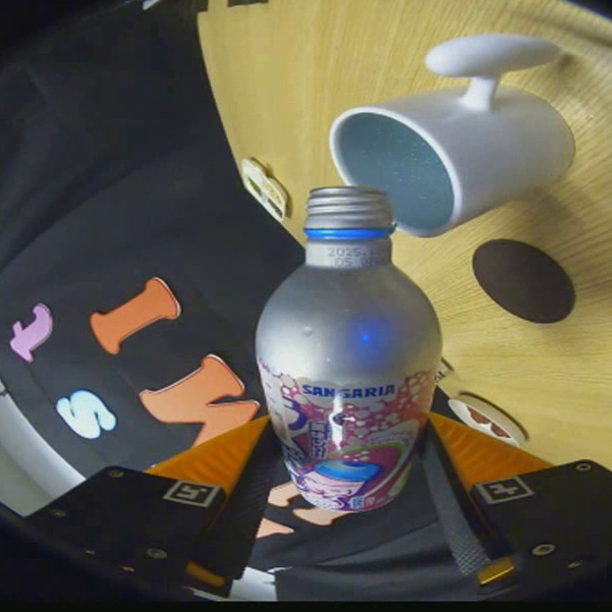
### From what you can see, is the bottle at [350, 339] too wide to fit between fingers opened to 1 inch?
Yes.

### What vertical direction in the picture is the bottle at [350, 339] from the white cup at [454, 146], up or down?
Down.

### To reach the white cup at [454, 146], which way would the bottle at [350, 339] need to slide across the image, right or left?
Right.

